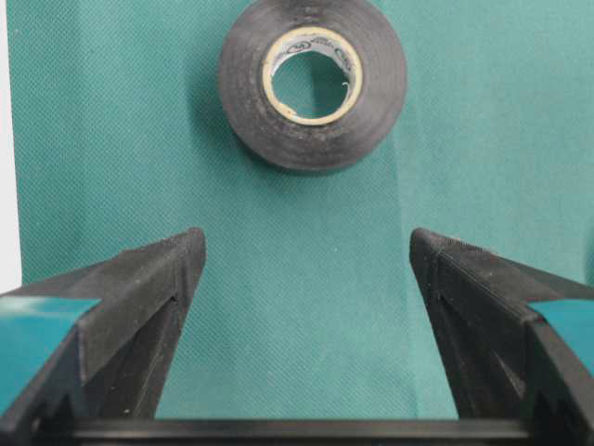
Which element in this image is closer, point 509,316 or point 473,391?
point 509,316

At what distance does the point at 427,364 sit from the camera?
228mm

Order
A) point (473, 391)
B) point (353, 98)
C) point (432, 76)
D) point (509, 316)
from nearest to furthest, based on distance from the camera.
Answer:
point (509, 316), point (473, 391), point (353, 98), point (432, 76)

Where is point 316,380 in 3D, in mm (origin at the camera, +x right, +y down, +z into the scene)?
(11, 62, 226)

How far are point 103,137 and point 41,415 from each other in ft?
0.52

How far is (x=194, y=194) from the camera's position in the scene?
23.0 centimetres

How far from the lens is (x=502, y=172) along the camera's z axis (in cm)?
23.6

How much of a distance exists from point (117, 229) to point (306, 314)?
80 millimetres

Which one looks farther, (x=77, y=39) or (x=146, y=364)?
(x=77, y=39)

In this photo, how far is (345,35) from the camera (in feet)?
0.71

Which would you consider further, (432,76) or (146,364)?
(432,76)

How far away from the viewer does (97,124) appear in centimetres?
22.9

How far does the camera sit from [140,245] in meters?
0.23

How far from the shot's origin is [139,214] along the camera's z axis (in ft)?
0.75

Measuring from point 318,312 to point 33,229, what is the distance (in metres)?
0.11

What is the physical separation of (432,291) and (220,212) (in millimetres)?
108

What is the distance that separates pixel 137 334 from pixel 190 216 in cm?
9.5

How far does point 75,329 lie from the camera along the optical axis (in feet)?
0.31

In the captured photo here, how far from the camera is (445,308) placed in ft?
0.46

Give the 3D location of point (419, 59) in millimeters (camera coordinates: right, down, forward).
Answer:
(53, -65, 238)

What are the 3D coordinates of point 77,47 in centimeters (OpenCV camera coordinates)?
(-8.2, -6.7, 23.1)

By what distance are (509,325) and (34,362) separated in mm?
76

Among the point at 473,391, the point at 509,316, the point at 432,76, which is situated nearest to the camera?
the point at 509,316
